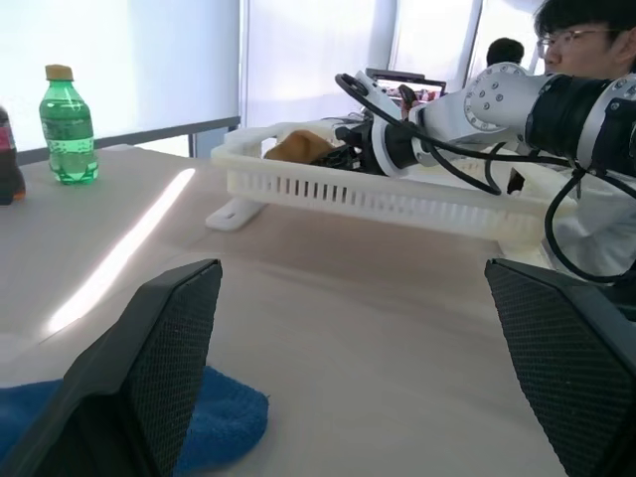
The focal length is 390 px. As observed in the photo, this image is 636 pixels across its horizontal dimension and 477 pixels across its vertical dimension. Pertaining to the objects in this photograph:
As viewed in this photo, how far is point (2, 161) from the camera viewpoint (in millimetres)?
461

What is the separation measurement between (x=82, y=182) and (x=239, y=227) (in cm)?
27.7

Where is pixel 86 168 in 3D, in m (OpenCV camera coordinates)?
(-0.341, -0.105, 0.571)

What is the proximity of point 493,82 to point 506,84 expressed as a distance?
0.010 meters

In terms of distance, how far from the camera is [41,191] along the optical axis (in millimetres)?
544

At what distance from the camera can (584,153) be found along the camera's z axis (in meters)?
0.282

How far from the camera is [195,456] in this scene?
0.192 metres

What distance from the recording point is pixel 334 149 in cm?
43.4

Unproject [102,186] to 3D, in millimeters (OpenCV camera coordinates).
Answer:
(-322, -79, 580)

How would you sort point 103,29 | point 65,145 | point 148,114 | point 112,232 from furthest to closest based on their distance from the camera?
1. point 148,114
2. point 103,29
3. point 65,145
4. point 112,232

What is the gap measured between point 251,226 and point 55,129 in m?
0.311

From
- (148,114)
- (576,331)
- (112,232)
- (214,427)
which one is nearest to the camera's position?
(576,331)

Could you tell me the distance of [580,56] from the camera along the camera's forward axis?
2.338 ft

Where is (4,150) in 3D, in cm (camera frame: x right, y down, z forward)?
(-37.3, -10.5, 45.9)

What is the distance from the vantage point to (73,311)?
31.0 centimetres

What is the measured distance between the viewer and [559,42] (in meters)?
0.730

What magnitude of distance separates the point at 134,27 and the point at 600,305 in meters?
1.166

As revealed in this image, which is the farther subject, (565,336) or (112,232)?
(112,232)

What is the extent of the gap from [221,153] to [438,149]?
0.211 meters

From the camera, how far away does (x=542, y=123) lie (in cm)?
29.8

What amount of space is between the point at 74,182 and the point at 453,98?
52.8 centimetres

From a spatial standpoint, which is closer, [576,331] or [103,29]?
[576,331]
